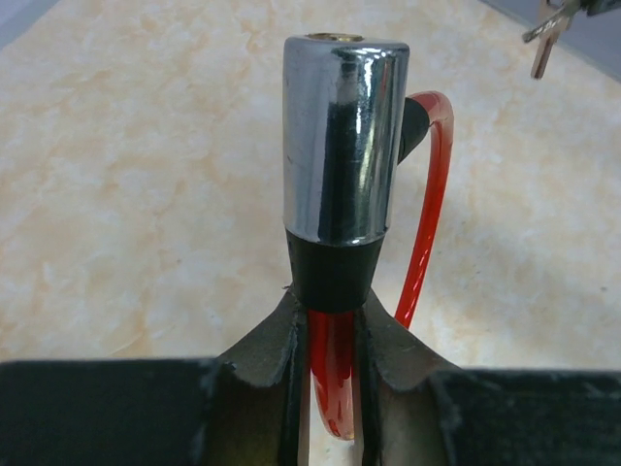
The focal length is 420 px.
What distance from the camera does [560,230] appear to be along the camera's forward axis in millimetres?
426

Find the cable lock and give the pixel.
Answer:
[343,147]

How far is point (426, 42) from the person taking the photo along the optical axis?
1.577ft

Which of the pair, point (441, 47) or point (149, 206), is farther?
point (441, 47)

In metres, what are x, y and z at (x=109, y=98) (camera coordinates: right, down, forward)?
(-0.186, -0.125, 0.396)

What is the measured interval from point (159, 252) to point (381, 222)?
11.93 inches

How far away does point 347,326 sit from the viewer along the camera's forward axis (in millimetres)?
106

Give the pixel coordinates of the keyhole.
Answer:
(334,37)

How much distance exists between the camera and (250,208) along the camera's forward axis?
1.255 ft

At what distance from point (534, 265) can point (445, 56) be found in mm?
257

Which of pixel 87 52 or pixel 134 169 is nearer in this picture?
pixel 134 169

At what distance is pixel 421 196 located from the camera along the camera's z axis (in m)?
0.413

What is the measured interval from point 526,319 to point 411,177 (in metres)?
0.176

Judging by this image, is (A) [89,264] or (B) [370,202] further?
(A) [89,264]

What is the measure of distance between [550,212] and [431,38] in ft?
0.793

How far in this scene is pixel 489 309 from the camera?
15.20 inches

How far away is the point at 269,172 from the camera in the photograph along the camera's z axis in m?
0.397

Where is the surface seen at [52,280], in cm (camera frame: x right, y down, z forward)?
(-20.2, 3.7, 33.8)

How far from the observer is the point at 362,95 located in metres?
0.072
